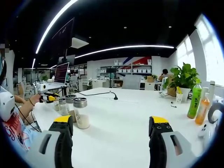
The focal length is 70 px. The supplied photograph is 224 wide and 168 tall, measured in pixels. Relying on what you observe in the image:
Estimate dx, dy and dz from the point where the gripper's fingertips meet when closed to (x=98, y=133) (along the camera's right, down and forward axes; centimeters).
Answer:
(-5.9, 12.7, 9.4)

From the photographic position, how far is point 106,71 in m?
4.157

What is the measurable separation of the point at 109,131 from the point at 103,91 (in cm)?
79.1

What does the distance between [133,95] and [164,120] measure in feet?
2.413

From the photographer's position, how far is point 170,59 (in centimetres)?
350.8

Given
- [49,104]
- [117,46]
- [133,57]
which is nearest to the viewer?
[49,104]

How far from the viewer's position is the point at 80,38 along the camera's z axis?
8.196 ft

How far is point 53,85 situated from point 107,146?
31.07 inches

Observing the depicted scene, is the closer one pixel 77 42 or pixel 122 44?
pixel 77 42

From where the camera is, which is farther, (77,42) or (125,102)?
(77,42)

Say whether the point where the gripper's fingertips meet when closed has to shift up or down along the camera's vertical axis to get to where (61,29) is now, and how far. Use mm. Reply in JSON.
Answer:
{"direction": "up", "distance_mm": 709}

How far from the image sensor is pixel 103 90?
1090 mm

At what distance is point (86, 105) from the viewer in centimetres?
24.1

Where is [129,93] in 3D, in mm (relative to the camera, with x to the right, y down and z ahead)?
(227, 119, 911)

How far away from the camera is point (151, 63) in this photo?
4.374 meters

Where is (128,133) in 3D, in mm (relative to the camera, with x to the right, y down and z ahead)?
(65, 183, 222)

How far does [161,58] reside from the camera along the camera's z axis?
161.21 inches

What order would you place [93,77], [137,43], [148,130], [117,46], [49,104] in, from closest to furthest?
1. [148,130]
2. [49,104]
3. [137,43]
4. [117,46]
5. [93,77]

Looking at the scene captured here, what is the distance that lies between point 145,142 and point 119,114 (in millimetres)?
222

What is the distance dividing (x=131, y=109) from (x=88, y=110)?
26.3cm

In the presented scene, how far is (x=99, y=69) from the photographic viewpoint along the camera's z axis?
560.4 centimetres

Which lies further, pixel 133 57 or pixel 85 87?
pixel 133 57

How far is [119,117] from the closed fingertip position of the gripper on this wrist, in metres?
0.243

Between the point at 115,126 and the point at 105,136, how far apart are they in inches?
2.97

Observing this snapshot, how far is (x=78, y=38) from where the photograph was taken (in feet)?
7.824

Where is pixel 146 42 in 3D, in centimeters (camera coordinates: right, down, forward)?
(176.8, -208.0, 295.5)

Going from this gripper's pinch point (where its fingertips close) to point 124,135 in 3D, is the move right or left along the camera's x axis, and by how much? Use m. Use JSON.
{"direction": "right", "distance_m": 0.034}
